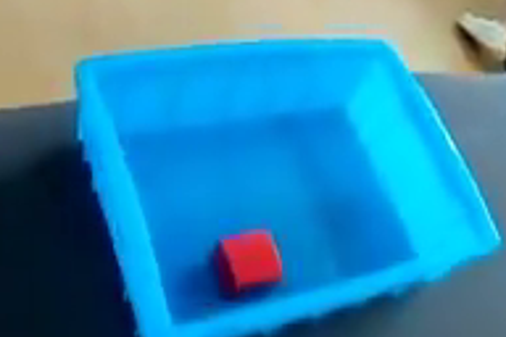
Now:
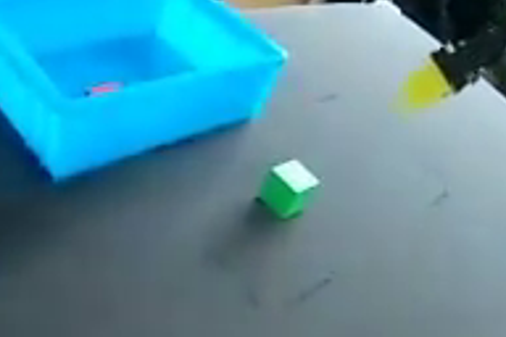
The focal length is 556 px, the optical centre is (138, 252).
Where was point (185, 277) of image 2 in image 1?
out of view
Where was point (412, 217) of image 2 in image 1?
out of view
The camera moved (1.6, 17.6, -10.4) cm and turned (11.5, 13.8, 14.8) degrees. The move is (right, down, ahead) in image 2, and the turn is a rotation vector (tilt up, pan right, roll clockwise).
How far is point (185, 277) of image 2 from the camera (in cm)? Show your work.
In image 1: out of view, so can't triangulate
Estimated depth: about 36.0 cm
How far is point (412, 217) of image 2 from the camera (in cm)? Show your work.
In image 1: out of view, so can't triangulate
Estimated depth: about 45.7 cm
